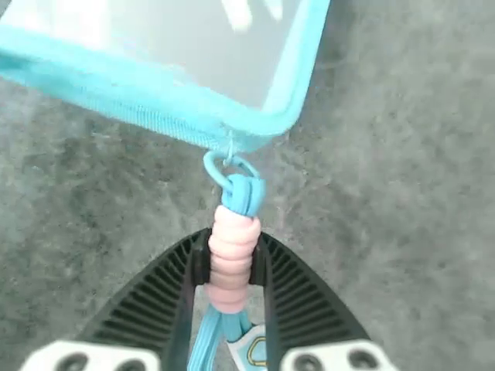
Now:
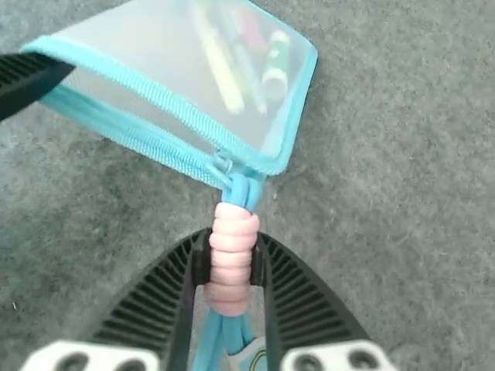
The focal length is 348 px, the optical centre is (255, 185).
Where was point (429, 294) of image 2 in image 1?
[479, 329]
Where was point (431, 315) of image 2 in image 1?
[479, 353]
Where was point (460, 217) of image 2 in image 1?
out of view
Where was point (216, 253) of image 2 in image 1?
moved
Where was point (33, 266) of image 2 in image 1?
[2, 310]
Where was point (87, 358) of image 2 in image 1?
on the gripper
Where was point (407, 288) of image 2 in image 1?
[452, 324]
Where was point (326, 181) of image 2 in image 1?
[357, 192]
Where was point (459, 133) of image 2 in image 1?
out of view
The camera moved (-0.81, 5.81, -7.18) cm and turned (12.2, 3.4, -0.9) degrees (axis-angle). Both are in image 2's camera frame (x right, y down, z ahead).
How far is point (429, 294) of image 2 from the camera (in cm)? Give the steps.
Match in image 1: (479, 329)
Lens distortion: small
With the camera's turn undone = (479, 329) rotated by (-12.2, -3.4, 0.9) degrees = (473, 422)
Shift in y = 422 - 294 = 128 px
Pixels from centre = 422 - 185 = 237 px
Depth = (focal length * move down - pixels from centre * move ahead) / shift = (348 * 5.81 - 237 * (-7.18)) / 128 = (2021.88 - (-1701.66)) / 128 = 3723.54 / 128 = 29.1 cm
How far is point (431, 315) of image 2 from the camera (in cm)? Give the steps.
Match in image 1: (479, 353)
Lens distortion: small
With the camera's turn undone = (479, 353) rotated by (-12.2, -3.4, 0.9) degrees = (476, 451)
Shift in y = 451 - 315 = 136 px
Pixels from centre = 451 - 185 = 266 px
Depth = (focal length * move down - pixels from centre * move ahead) / shift = (348 * 5.81 - 266 * (-7.18)) / 136 = (2021.88 - (-1909.88)) / 136 = 3931.76 / 136 = 28.9 cm
